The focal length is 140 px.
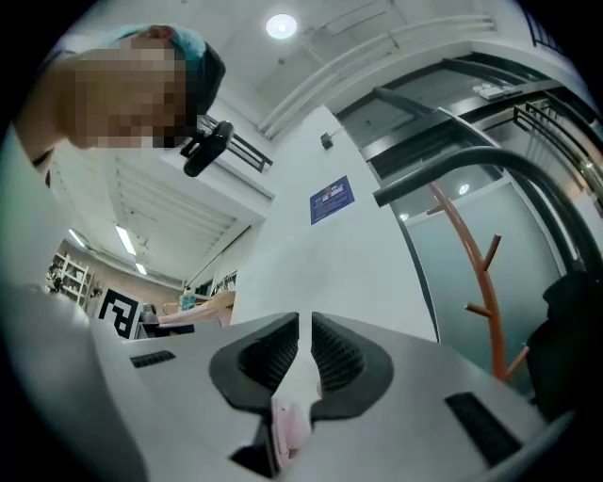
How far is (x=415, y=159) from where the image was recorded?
1000 mm

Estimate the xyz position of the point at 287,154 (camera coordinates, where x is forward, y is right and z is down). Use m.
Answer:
(1.854, -0.249, -1.261)

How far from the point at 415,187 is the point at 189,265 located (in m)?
4.53

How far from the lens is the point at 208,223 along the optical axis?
6.248 feet

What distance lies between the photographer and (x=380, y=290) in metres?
0.48

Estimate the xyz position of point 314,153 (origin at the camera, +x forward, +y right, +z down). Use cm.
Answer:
(128.0, 9.0, -88.0)

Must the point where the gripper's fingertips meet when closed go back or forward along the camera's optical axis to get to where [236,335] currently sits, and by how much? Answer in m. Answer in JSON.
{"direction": "back", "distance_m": 0.041}

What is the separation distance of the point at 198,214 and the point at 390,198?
2.26 metres

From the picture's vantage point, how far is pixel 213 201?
121.8cm

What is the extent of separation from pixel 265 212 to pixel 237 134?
74.65 inches

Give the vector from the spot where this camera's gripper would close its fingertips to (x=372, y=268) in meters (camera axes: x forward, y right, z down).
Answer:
(0.424, 0.275, 0.052)

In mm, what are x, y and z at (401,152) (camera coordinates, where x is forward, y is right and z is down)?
(983, 845, -793)

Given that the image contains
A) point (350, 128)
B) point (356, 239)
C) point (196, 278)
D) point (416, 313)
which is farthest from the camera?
point (196, 278)

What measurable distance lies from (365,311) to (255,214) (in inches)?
51.05

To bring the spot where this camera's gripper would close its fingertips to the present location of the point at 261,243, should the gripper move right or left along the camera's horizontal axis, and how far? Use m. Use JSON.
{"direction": "left", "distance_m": 0.400}

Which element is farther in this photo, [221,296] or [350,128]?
[350,128]

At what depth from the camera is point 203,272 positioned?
2894 millimetres

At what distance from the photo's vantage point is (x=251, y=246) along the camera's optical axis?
4.765 feet

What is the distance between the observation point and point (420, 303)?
373mm

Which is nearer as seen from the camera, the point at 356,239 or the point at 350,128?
the point at 356,239

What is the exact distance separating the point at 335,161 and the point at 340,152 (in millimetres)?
96

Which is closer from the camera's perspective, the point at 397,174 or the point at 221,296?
the point at 221,296

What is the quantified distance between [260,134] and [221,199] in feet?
7.87

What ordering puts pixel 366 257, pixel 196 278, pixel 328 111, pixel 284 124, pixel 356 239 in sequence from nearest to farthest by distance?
pixel 366 257, pixel 356 239, pixel 328 111, pixel 284 124, pixel 196 278

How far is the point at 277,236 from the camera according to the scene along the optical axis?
113.4 centimetres

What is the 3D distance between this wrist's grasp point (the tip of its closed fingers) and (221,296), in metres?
0.41

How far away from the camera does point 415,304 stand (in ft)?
1.25
